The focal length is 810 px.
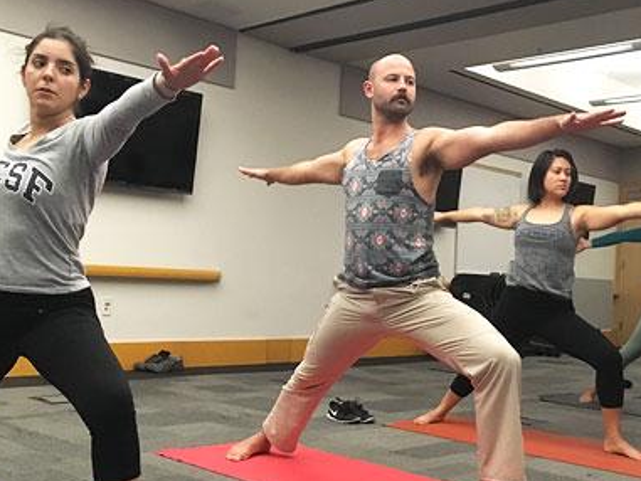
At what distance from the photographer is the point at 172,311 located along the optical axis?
6094mm

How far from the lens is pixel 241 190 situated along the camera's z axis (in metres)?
6.62

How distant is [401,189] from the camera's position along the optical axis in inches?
108

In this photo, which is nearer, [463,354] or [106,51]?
[463,354]

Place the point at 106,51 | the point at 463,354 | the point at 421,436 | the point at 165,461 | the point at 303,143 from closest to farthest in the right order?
the point at 463,354
the point at 165,461
the point at 421,436
the point at 106,51
the point at 303,143

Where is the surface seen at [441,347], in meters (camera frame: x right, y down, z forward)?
(0.40, 0.36, 2.68)

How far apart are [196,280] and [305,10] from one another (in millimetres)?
2170

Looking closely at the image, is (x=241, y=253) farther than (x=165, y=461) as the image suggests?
Yes

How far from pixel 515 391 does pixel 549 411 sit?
9.27ft

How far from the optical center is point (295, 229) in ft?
23.2

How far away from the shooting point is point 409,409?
5047 mm

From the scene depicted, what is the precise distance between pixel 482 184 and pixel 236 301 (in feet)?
12.0

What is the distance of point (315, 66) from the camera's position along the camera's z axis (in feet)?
23.4

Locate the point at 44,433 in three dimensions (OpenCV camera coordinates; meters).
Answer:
(-1.30, 0.91, 3.78)

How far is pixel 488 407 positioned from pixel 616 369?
1406mm

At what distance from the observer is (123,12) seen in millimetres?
5763

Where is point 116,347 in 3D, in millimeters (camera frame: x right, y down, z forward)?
(-1446, 759, 5719)

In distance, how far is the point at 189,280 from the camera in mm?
6189

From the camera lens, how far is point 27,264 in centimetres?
200

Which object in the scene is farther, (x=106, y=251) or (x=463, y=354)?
(x=106, y=251)

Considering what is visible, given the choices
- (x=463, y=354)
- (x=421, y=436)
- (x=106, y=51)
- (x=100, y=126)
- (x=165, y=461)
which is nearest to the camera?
(x=100, y=126)

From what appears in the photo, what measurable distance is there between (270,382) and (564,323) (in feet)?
8.88

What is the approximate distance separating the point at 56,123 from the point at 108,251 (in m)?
3.70
